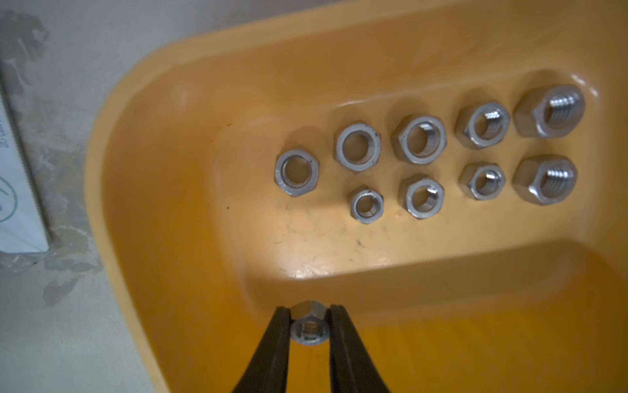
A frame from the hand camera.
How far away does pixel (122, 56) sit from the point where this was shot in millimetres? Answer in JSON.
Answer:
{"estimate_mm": 123}
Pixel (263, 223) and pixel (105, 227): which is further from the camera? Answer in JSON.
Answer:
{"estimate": "pixel (263, 223)"}
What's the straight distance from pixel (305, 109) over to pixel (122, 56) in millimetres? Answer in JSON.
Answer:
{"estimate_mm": 106}
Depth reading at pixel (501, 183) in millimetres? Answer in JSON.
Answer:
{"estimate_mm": 122}
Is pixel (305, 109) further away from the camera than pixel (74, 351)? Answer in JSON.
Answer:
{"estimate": false}
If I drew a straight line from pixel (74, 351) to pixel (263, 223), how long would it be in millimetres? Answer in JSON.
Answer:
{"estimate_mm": 183}
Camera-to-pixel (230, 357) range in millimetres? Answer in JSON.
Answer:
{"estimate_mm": 123}
